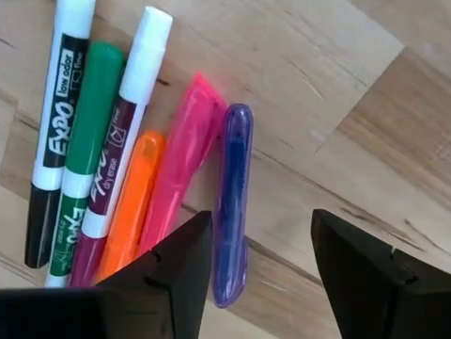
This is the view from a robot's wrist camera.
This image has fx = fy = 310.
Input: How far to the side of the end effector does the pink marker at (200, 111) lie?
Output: Left by 0.02 metres.
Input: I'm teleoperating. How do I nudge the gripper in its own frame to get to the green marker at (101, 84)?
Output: Left by 0.05 metres, then up by 0.05 metres, then forward by 0.01 metres.
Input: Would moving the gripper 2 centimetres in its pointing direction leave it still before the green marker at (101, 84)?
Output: No.
